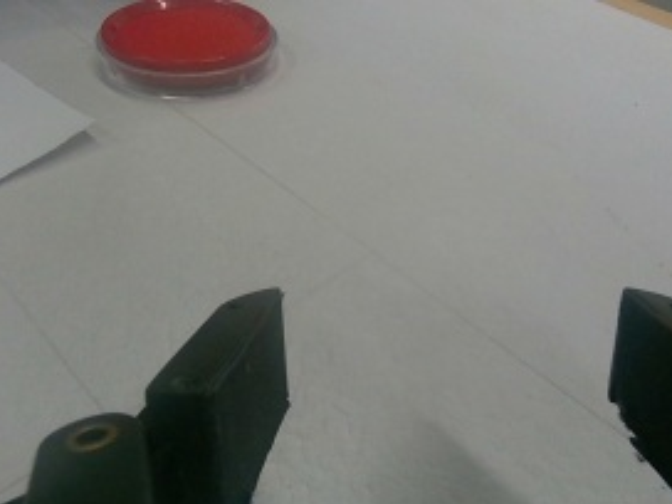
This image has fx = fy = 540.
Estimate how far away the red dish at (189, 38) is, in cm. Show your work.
Real span: about 7.3 cm
Opposite edges: (100, 45), (273, 45)
Apparent span = 273 - 100 = 173 px
Distance from the camera = focal length * real span / apparent span = 540 * 7.3 / 173 = 22.8 cm
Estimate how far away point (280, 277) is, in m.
0.17
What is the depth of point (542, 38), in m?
0.32
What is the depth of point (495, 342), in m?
0.16
